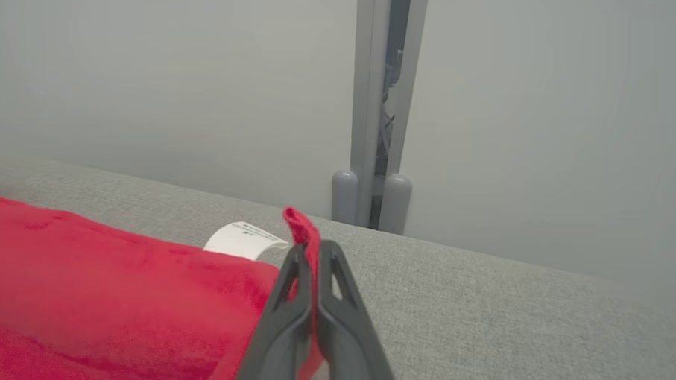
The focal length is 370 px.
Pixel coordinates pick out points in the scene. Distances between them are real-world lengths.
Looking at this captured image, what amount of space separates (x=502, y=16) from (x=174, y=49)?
1.376ft

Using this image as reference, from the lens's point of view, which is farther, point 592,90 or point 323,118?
point 323,118

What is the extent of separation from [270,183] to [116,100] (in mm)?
299

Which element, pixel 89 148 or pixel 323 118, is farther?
pixel 89 148

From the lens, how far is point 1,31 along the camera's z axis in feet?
1.974

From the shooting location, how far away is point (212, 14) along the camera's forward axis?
0.480 m

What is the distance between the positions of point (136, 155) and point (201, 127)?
6.84 inches

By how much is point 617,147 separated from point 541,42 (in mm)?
141

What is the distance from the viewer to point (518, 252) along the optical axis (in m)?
0.515

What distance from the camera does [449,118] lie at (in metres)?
0.464

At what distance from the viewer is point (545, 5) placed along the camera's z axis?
38.0 centimetres

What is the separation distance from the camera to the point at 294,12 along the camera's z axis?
0.450m

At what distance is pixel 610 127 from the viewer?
1.339ft

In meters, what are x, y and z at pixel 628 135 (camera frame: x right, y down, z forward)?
(0.302, -0.057, 0.405)

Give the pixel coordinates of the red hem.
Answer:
(299,222)

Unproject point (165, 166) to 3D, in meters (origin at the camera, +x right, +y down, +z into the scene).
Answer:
(-0.308, -0.044, 0.638)

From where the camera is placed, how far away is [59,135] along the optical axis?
68.6 centimetres

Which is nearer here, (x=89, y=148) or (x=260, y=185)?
(x=260, y=185)
